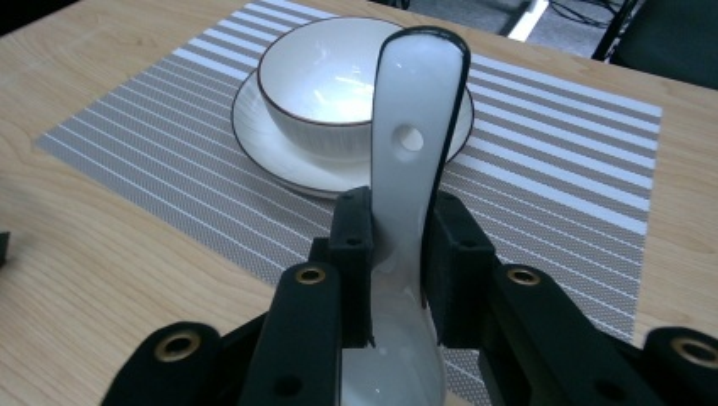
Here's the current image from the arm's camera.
What's nearer the camera in this picture, the white ceramic soup spoon at <415, 127> or point <202, 129>?
The white ceramic soup spoon at <415, 127>.
Let me know the depth of point <207, 158>.
~28.9 cm.
What is the direct line distance between point <425, 193> and the white ceramic soup spoon at <415, 127>?
~1.6 cm.
i need the depth for point <425, 193>
~8.8 cm.
How far from the camera would you say point <517, 344> is?
~6.0 cm.
Estimate the distance between the camera and point <139, 180>.
~27.7 cm.
Compare the depth of point <600, 87> and point <586, 234>. Which is farther?
Point <600, 87>.
